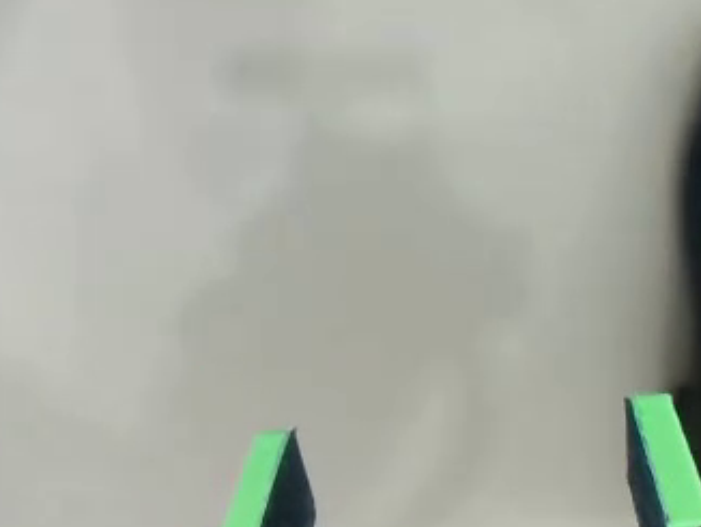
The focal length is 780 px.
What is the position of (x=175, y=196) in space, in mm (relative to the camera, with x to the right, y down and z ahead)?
(-76, -28, 332)

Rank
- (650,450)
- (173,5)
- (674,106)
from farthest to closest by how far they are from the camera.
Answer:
(674,106) > (173,5) > (650,450)

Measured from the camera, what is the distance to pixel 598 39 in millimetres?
334

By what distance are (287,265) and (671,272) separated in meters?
0.184

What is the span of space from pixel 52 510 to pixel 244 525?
27.6 cm

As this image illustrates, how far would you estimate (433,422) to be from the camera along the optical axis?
36.0 centimetres

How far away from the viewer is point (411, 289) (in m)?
0.348

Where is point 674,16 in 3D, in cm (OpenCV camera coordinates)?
(15.2, -11.8, 33.5)

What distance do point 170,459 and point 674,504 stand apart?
11.24 inches

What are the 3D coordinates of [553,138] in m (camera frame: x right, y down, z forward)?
(0.091, -0.056, 0.341)

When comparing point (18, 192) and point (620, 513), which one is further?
point (620, 513)

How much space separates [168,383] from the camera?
346 mm

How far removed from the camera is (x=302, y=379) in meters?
0.351

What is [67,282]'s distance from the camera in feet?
1.096

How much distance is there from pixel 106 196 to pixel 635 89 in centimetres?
24.5

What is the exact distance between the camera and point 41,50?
316 mm

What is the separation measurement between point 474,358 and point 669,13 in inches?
7.42

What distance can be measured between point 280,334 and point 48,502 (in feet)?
0.475

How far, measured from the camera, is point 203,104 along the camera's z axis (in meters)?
0.326

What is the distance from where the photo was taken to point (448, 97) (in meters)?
0.334

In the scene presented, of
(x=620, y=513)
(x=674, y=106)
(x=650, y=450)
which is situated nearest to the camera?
(x=650, y=450)

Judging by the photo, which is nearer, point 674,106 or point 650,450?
point 650,450
